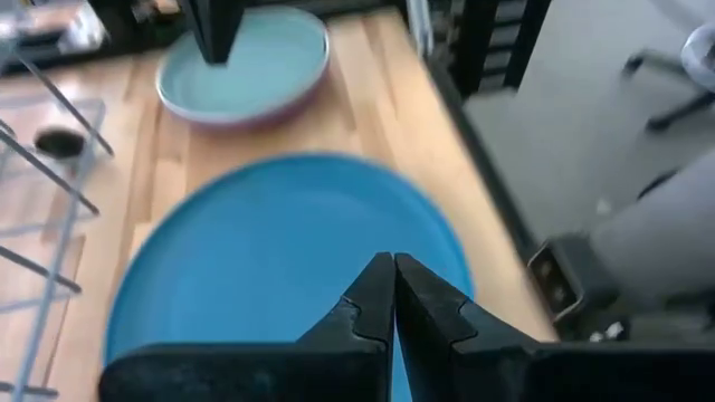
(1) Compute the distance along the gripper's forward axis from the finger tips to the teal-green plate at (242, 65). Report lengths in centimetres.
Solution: The forward offset of the teal-green plate at (242, 65) from the gripper's fingertips along the gripper's pointing direction is 36cm.
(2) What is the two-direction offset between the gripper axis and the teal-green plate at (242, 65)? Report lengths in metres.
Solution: To line the gripper up with the teal-green plate at (242, 65) in its own frame, it should move 0.15m to the left and 0.06m up.
